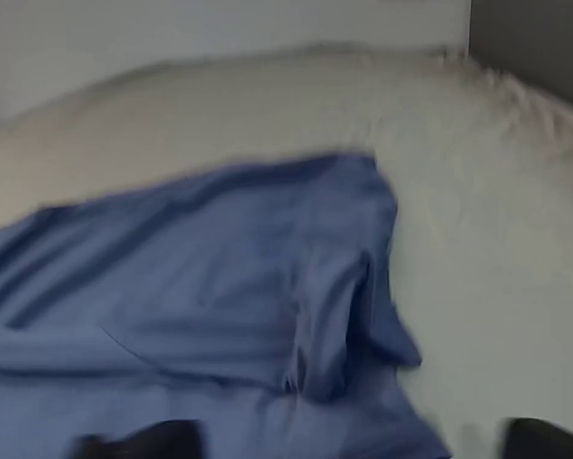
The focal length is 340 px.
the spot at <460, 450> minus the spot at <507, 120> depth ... -35 cm
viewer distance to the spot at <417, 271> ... 25 cm
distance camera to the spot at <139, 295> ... 24 cm
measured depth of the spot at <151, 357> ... 22 cm
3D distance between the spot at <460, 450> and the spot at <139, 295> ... 24 cm
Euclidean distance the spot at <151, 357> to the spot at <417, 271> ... 21 cm
